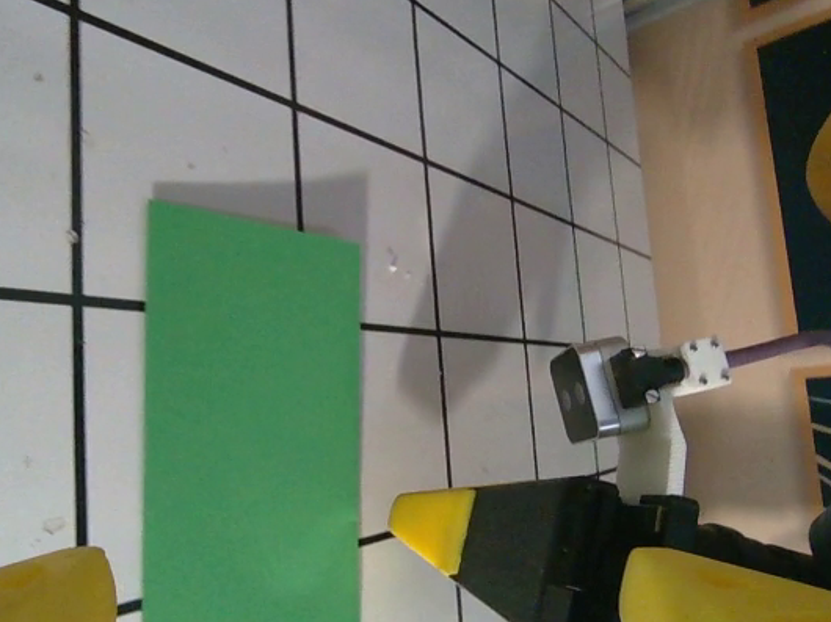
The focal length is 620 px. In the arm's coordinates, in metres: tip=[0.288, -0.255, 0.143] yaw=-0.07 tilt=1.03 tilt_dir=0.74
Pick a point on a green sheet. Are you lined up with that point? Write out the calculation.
Green sheet: pixel (253, 303)
Spot straight below the gripper: (22, 531)
Offset right in the picture ≈ 0.079 m
Offset up in the picture ≈ 0.085 m
Picture right, in the arm's axes = (cos(yaw), sin(yaw)) = (cos(-0.07), sin(-0.07)) = (0.998, -0.070)
Picture up, in the arm's axes = (-sin(yaw), cos(yaw)) = (0.070, 0.998)
Move = offset right × picture right + offset up × picture up = 0.079 × (0.998, -0.070) + 0.085 × (0.070, 0.998) = (0.085, 0.079) m
Goal = tip + move = (0.288, -0.255) + (0.085, 0.079) = (0.373, -0.176) m
Distance to move = √(0.085² + 0.079²) = 0.116 m
Lined up (within 0.02 m)? 0.116 ≥ 0.02, so no
